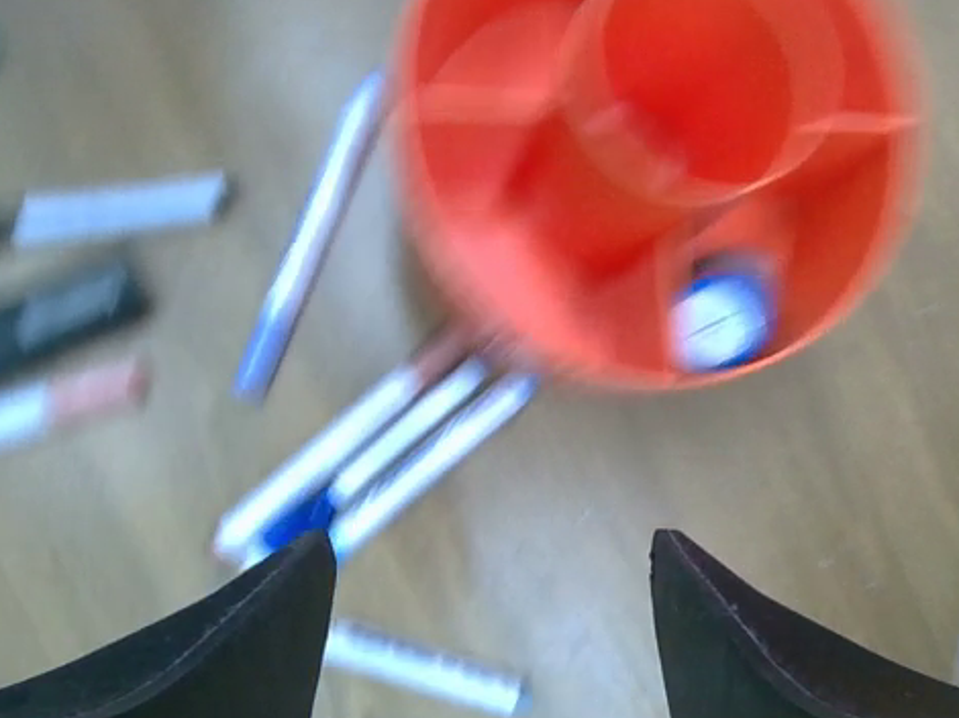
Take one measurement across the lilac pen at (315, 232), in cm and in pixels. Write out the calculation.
Actual size ~ 12.9 cm
Endpoints: (248, 397), (381, 70)
Size in the image = sqrt((381 - 248)**2 + (397 - 70)**2) = 353 px
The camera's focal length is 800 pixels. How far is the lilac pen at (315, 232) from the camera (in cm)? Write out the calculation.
Distance = focal length * actual size / size in the image = 800 * 12.9 / 353 = 29.2 cm
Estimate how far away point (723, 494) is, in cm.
31.8
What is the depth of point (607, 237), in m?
0.25
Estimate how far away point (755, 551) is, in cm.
32.0
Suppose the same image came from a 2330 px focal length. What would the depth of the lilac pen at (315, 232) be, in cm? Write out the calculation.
Distance = focal length * actual size / size in the image = 2330 * 12.9 / 353 = 85.1 cm
